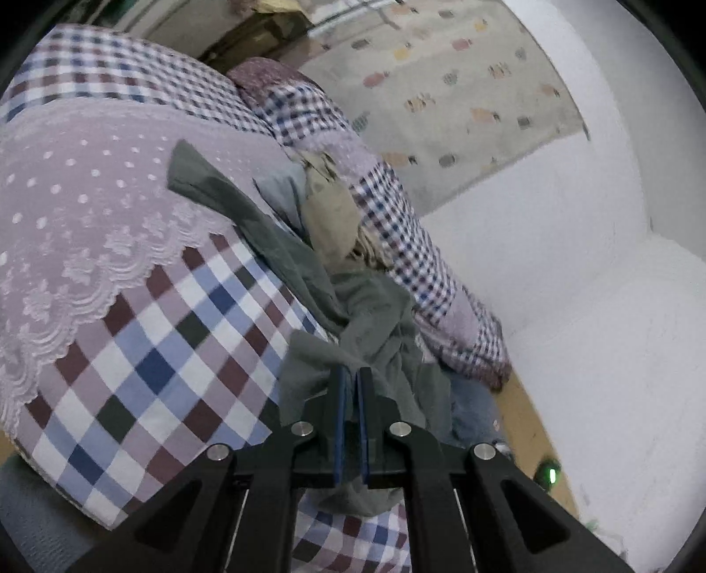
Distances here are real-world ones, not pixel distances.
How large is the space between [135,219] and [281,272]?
18.9cm

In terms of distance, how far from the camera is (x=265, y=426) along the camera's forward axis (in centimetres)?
20.0

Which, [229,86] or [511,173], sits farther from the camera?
[511,173]

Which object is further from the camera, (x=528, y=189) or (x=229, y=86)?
(x=528, y=189)

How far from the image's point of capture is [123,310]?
0.441 ft

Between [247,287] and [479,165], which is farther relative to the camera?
[479,165]

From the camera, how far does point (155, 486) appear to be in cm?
11.2

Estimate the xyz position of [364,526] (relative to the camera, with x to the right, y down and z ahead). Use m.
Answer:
(0.017, 0.241, 0.222)

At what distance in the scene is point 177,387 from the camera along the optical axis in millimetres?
151

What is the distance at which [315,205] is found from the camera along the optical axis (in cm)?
46.1

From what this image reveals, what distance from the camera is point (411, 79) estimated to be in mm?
1034

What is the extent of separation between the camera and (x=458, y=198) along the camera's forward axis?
51.83 inches

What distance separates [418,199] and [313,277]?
1.169 m

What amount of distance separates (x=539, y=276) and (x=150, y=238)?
192.2 centimetres

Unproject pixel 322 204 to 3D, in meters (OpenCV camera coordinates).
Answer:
(-0.046, -0.179, 0.462)

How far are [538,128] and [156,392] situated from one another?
1.889m

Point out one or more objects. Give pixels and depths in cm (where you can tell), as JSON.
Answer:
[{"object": "checked bedcover", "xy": [145, 353], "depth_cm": 14.0}, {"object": "blue-grey cloth", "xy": [472, 405], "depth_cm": 110.6}, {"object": "small green light", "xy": [551, 475]}, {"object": "grey-green garment", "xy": [375, 317], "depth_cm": 48.8}, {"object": "beige garment", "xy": [330, 216], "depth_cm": 46.4}]

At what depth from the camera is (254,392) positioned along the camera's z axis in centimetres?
20.7
